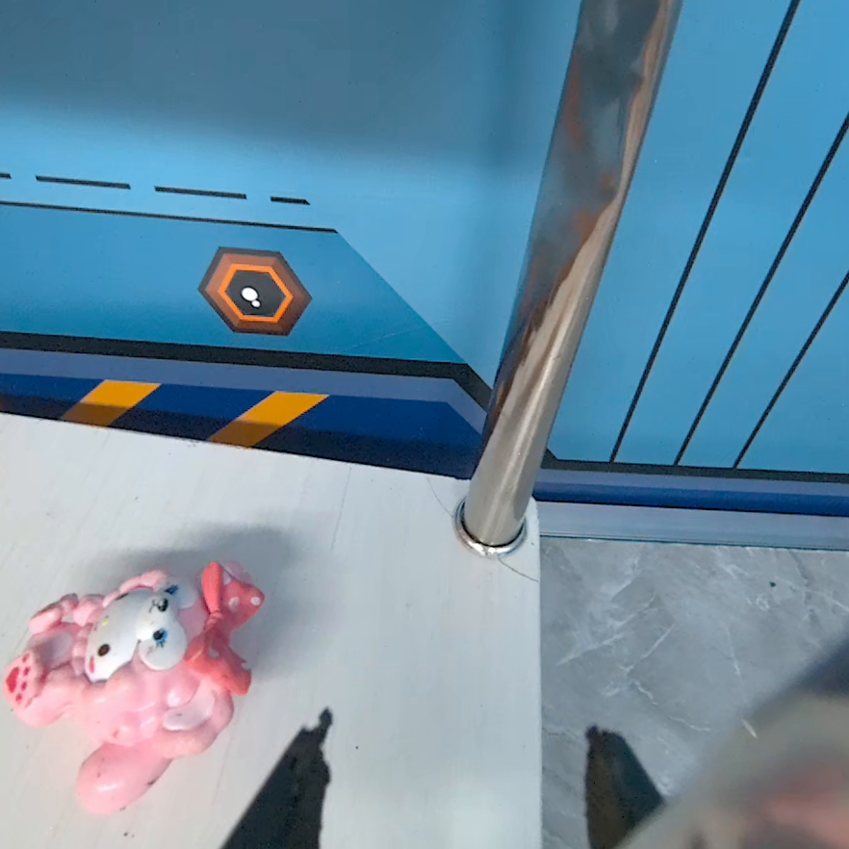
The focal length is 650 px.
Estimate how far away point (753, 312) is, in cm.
29.8
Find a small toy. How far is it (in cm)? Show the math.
Location: (128, 662)
Opposite edges: (98, 595), (206, 748)
Span in pixels = sqrt((206 - 98)^2 + (748 - 595)^2) = 187 px
True span ≈ 5.2 cm
Depth = focal length * true span / span in pixels = 650 * 5.2 / 187 = 18.1 cm
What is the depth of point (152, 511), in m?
0.255
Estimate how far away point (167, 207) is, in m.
0.257
